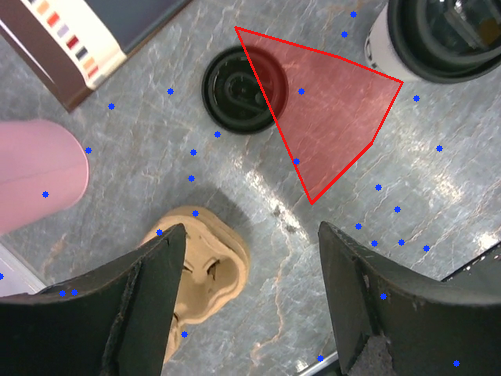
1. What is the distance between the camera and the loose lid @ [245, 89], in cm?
~30.4 centimetres.
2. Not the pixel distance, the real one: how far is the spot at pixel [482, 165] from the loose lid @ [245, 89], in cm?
~26.0 centimetres.
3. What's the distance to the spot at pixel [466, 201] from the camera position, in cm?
~33.1 centimetres.
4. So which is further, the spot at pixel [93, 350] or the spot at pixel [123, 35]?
The spot at pixel [123, 35].
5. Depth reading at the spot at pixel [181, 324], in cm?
~31.8 centimetres.
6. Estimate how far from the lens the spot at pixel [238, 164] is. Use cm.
~33.8 centimetres.
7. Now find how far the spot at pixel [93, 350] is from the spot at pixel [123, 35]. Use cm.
~32.8 centimetres.
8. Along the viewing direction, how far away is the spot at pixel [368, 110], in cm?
~31.6 centimetres.
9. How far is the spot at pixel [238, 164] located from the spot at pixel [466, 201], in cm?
~25.1 centimetres.
